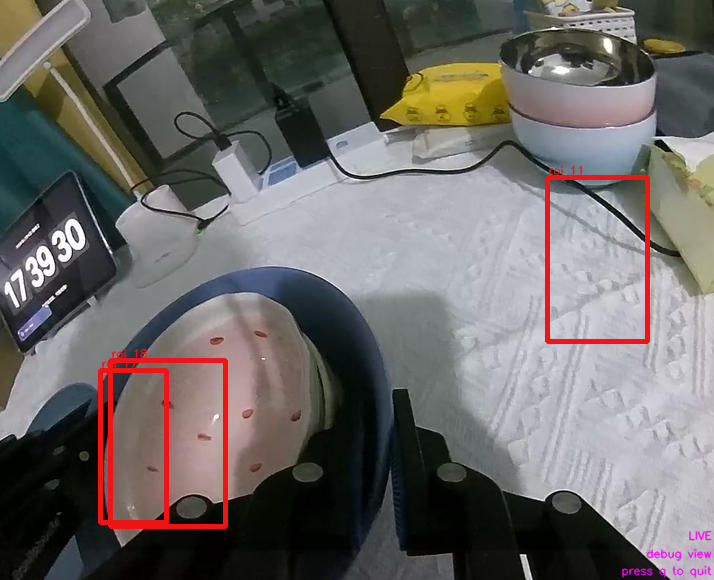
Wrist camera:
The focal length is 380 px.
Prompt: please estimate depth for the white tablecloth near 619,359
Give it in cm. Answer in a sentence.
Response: The white tablecloth near 619,359 appears at a camera distance of 15.5 centimetres.

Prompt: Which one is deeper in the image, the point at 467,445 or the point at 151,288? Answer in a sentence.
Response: Comparing how far the point at 151,288 and the point at 467,445 are from the camera, the farther is the point at 151,288.

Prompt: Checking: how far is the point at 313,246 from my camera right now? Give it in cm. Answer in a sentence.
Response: The scene depth at the point at 313,246 is 32.4 centimetres.

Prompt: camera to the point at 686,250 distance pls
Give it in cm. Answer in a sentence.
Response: In camera coordinates, the point at 686,250 has a depth of 15.7 centimetres.

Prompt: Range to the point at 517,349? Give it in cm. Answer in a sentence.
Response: Relative to the camera, the point at 517,349 sits at a depth of 18.6 centimetres.

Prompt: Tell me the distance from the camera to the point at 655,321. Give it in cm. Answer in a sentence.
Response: The distance between the lens and the point at 655,321 is 15.7 centimetres.

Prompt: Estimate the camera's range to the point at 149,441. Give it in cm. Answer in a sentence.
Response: Measured from the camera, the point at 149,441 is 15.3 centimetres away.

